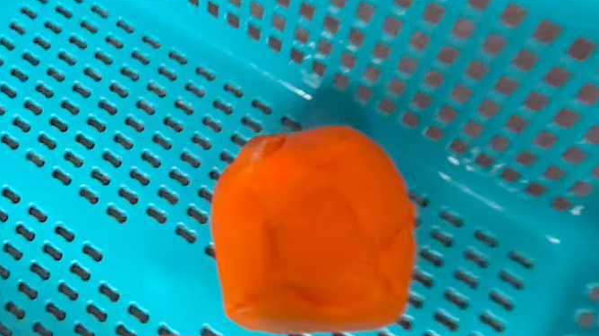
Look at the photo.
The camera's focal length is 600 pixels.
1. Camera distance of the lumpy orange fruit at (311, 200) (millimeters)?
194 millimeters
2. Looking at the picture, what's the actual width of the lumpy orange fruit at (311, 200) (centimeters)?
6.9 centimeters
